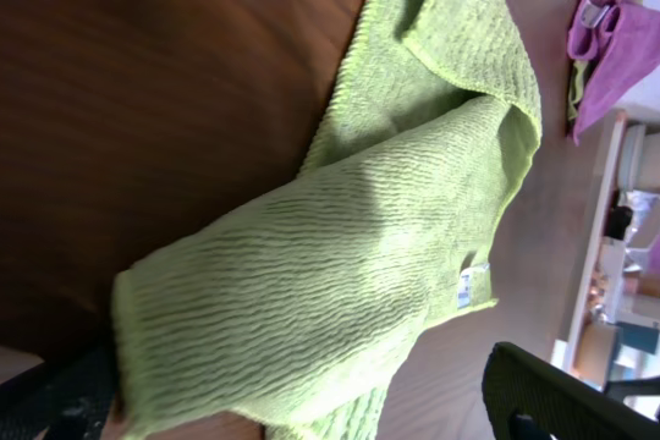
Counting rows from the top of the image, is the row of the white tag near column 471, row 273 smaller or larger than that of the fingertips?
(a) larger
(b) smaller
(b) smaller

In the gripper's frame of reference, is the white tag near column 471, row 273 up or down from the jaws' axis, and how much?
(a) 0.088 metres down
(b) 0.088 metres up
(a) 0.088 metres down

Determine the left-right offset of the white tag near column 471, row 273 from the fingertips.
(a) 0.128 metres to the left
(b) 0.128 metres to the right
(b) 0.128 metres to the right

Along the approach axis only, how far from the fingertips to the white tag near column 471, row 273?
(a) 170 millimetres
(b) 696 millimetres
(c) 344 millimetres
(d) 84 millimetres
(a) 170 millimetres

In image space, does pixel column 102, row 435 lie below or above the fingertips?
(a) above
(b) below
(b) below

